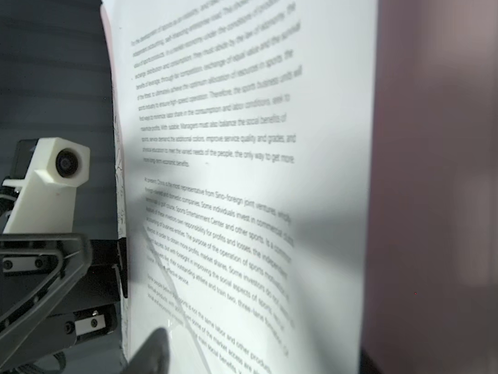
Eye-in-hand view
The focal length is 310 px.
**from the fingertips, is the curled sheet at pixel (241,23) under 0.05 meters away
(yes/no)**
no

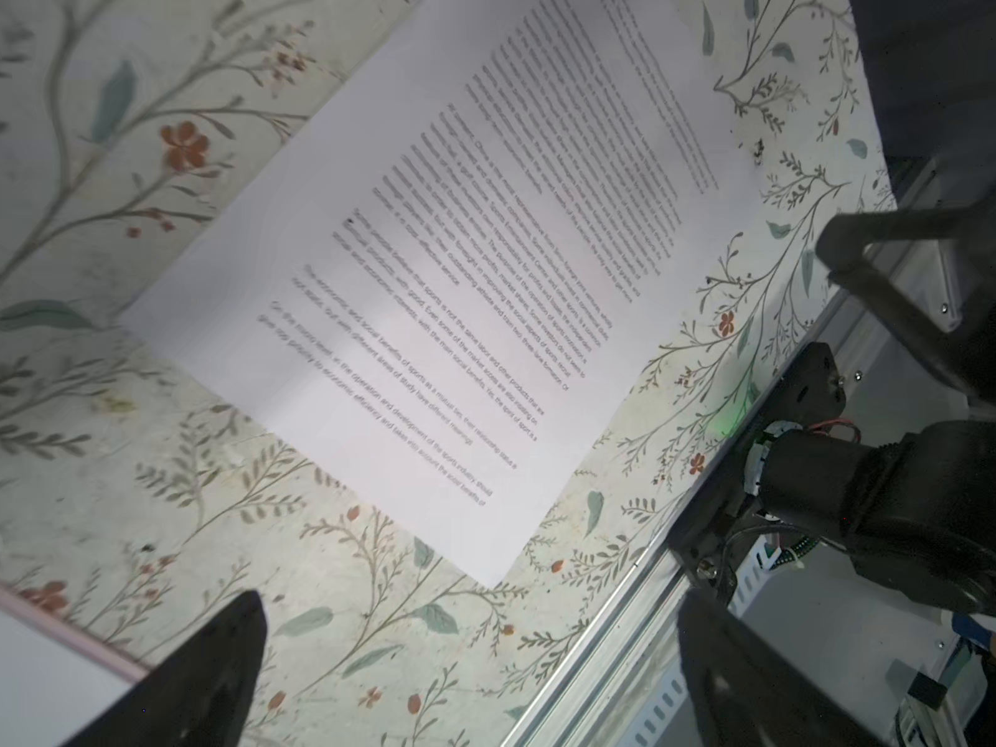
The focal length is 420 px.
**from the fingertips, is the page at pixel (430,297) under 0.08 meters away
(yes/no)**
no

